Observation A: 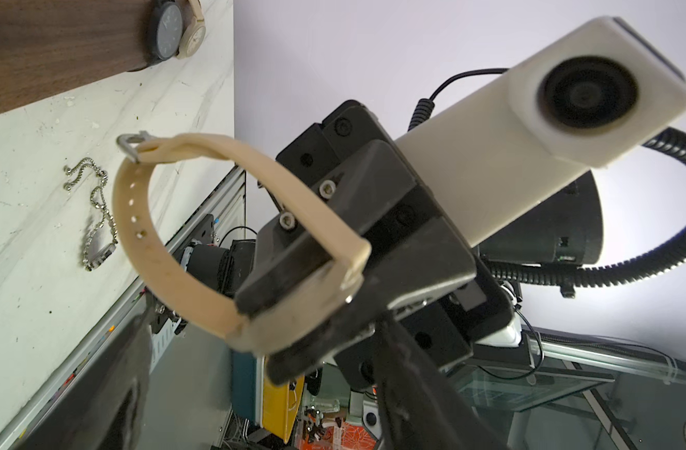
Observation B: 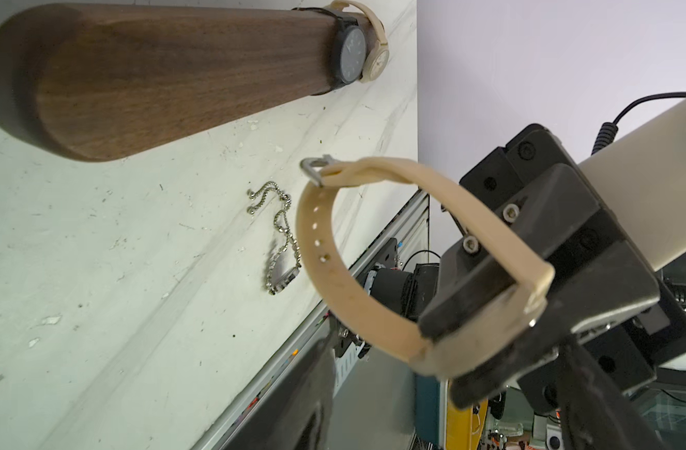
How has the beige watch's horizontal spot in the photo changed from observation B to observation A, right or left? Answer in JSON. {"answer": "left"}
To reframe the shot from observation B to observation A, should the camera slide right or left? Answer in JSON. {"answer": "right"}
